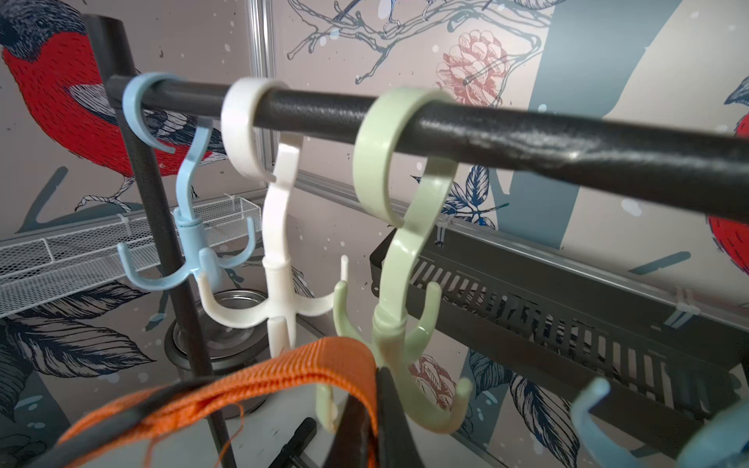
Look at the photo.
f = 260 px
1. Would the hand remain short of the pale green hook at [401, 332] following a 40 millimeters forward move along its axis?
No
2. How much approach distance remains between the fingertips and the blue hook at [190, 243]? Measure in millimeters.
96 millimeters
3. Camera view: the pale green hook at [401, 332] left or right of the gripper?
Right
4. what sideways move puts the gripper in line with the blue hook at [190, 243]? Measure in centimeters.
Left: 12.8 centimeters
